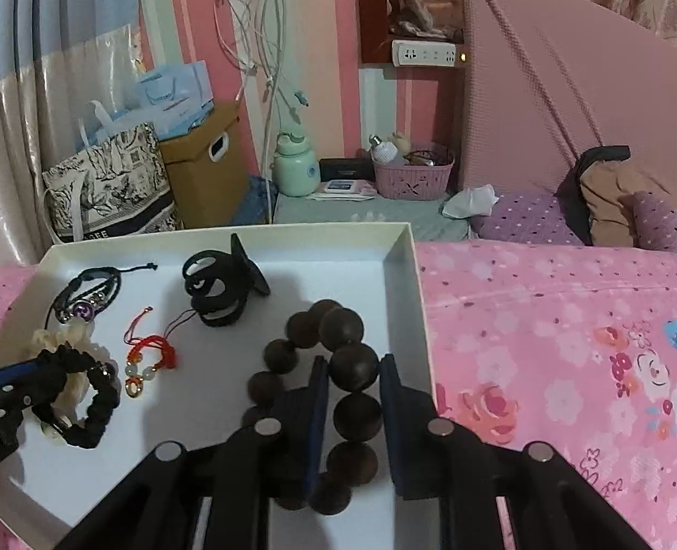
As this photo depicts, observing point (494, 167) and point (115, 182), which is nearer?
point (115, 182)

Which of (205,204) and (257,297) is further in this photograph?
(205,204)

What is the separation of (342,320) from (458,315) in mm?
93

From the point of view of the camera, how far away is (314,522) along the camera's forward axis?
4.87 inches

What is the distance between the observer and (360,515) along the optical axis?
125mm

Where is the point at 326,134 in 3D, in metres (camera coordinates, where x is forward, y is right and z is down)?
(0.806, -0.034, -0.363)

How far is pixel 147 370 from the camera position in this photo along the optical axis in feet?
0.59

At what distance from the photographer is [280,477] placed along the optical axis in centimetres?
6.1

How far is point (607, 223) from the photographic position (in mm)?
550

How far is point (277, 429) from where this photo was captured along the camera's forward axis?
73 mm

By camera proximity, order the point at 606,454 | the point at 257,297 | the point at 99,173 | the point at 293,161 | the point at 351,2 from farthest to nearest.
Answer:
the point at 293,161 → the point at 351,2 → the point at 99,173 → the point at 257,297 → the point at 606,454

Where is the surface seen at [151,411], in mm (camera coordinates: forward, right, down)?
(163, -113, 80)

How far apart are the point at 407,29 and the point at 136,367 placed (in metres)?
0.79

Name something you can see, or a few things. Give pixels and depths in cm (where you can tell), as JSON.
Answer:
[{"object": "dark wooden bead bracelet", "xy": [351, 366]}, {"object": "purple pillow", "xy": [528, 214], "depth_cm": 63.0}, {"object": "green bottle", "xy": [295, 169], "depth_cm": 77.5}, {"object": "pink floral bedspread", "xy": [593, 354], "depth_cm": 15.7}]

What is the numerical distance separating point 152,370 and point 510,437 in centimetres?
21.0

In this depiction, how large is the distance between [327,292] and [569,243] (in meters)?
0.60

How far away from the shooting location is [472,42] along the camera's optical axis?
0.51 meters

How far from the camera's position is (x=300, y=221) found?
75.5 centimetres
